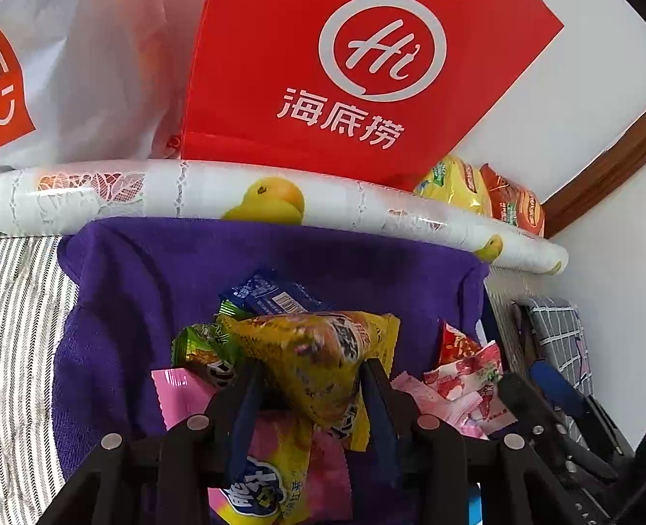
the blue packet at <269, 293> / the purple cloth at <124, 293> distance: 88mm
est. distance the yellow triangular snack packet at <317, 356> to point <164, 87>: 218mm
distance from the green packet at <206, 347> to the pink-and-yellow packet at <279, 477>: 61mm
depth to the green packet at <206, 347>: 112mm
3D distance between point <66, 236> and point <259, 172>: 146mm
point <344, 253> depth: 223mm
